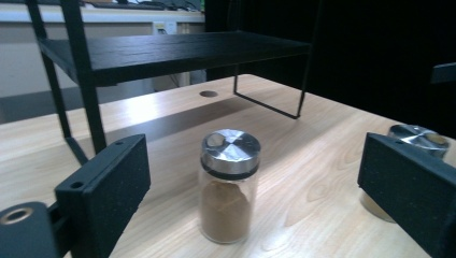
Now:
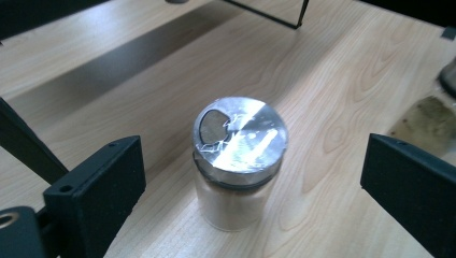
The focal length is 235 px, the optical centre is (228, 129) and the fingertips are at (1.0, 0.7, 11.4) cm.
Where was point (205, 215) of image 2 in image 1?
[202, 226]
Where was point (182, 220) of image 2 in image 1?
[183, 230]
